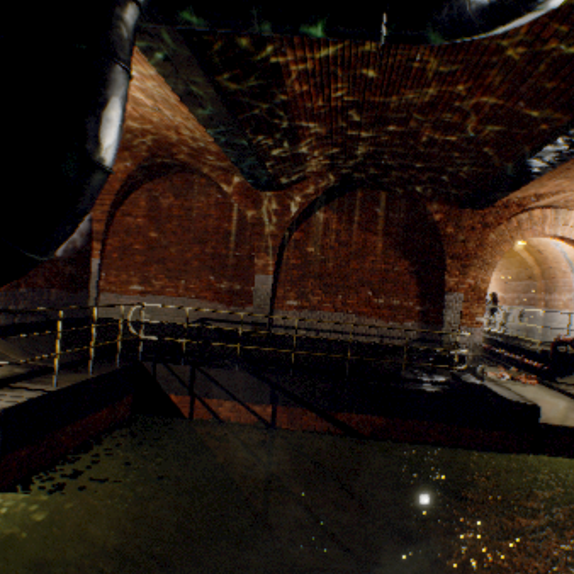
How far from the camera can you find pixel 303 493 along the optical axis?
12219 mm

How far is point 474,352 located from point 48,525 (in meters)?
10.5

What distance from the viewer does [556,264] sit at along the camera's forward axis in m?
18.3

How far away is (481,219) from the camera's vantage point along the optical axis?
13.2 meters

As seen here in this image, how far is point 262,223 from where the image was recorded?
14146 mm

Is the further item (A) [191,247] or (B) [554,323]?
(B) [554,323]

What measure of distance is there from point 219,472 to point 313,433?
7.78 feet

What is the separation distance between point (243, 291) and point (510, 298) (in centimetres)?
1467

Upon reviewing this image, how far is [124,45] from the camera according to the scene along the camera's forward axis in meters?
2.70

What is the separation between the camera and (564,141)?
7.18 meters

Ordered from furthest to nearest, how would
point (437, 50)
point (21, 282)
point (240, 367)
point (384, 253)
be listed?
point (384, 253) → point (240, 367) → point (21, 282) → point (437, 50)

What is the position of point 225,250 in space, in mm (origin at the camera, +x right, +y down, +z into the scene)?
(-1643, -970, 14731)

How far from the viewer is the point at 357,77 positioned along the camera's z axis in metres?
7.02

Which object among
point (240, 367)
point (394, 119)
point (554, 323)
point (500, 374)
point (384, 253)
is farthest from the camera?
point (554, 323)

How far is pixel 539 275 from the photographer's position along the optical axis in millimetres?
20110

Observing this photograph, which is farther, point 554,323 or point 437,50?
point 554,323

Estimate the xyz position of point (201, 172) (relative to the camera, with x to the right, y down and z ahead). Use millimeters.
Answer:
(-2110, -2838, 13729)

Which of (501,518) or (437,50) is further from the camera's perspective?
(501,518)

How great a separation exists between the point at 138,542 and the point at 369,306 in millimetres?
7973

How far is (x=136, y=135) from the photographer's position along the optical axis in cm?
1129

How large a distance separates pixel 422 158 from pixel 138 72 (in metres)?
5.62

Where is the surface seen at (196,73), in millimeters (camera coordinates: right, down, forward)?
(-1016, -2403, 6276)

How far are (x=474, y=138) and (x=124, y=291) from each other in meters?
10.1
